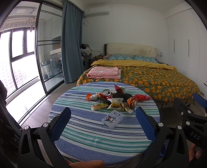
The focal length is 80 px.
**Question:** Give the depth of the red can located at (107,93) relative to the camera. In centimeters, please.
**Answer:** 49.0 centimeters

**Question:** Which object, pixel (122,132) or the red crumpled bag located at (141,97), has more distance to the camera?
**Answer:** the red crumpled bag located at (141,97)

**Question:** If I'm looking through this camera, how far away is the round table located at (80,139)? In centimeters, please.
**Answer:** 25.7 centimeters

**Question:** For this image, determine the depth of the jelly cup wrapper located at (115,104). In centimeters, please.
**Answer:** 40.3 centimeters

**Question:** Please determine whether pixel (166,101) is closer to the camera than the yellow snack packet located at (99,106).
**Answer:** no

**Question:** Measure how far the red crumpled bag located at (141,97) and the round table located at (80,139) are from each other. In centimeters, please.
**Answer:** 42.0 centimeters

